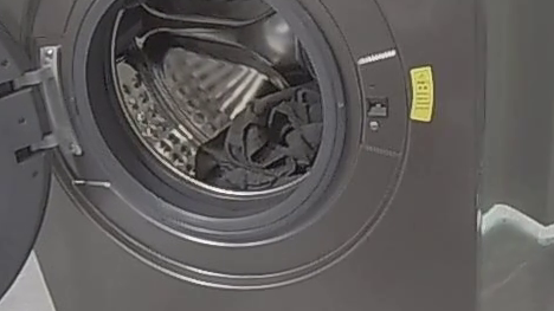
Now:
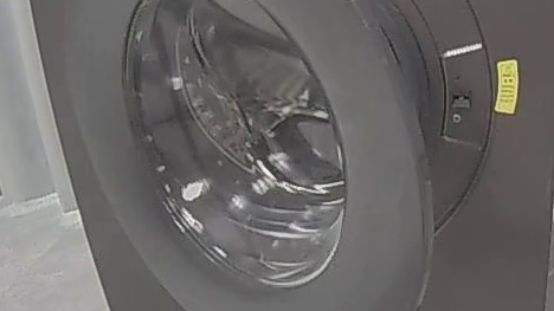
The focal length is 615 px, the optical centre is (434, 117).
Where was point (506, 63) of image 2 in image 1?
[419, 69]
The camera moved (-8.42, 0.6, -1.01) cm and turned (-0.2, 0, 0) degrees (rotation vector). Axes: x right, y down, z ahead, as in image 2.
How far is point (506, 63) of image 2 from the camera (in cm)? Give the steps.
Same point in image 1: (419, 69)
Lens distortion: small
Corrected for the turn = (419, 69) rotated by (0.2, 0, 0) degrees = (419, 67)
Disparity in x = 419 - 506 = -87 px
Pixels from centre = 419 - 434 = -15 px
Depth = (focal length * move right - pixels from centre * move ahead) / disparity = (615 * (-8.42) - (-15) * (-1.01)) / (-87) = (-5178.3 - 15.15) / (-87) = -5193.45 / (-87) = 59.7 cm
